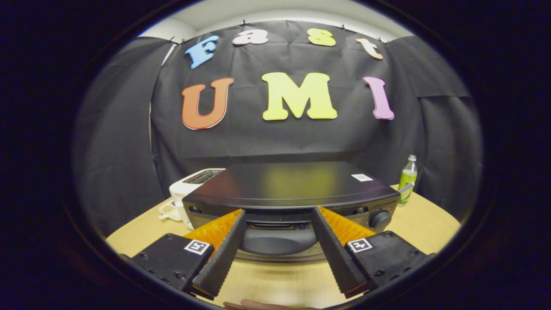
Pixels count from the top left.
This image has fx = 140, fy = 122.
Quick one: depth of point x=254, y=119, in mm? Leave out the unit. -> 581
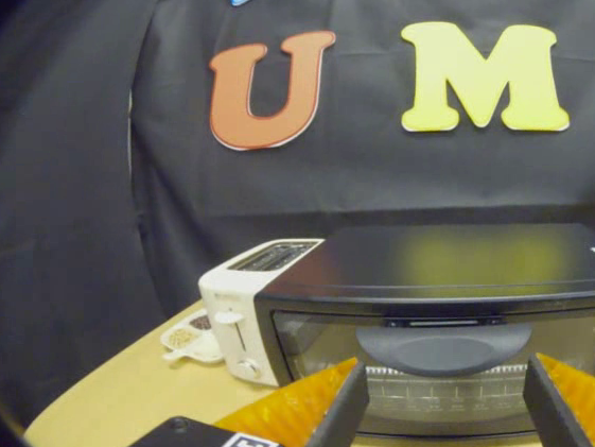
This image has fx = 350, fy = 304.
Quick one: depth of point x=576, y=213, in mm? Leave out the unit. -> 479
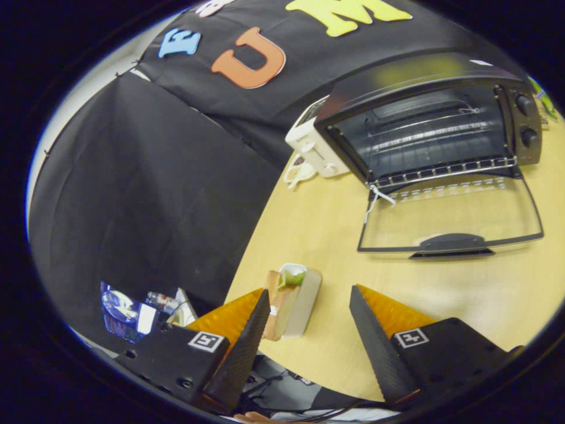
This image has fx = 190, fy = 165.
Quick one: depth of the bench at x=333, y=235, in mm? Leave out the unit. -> 360
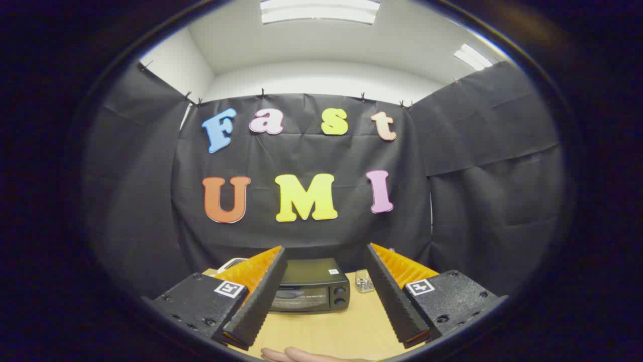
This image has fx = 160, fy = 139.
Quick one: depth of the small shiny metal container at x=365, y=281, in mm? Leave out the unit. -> 547
